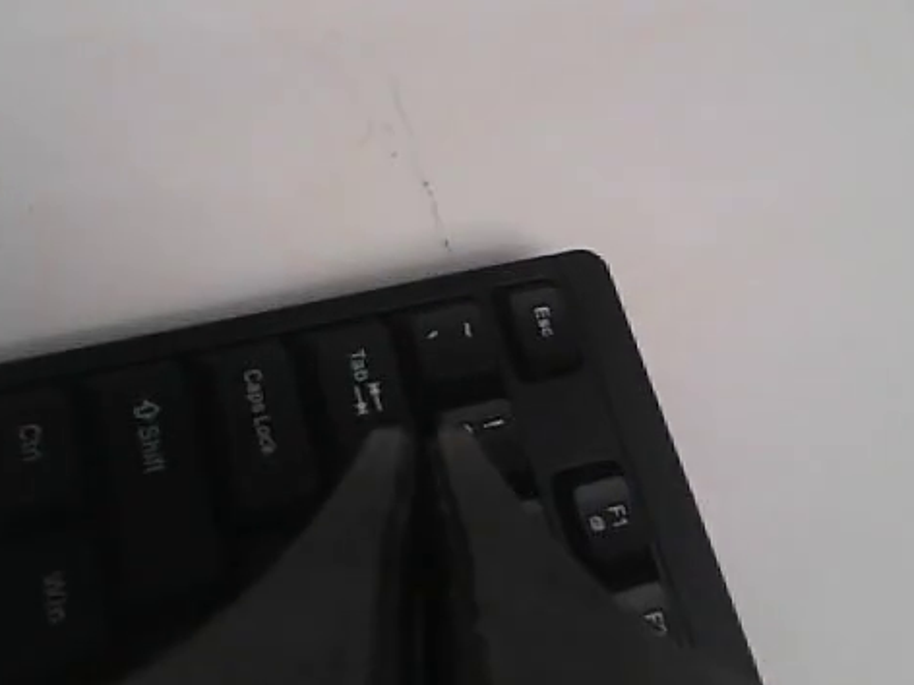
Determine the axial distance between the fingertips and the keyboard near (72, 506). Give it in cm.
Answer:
That'd be 3.3 centimetres.
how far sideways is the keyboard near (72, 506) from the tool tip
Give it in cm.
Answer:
Close to 5.5 centimetres left.
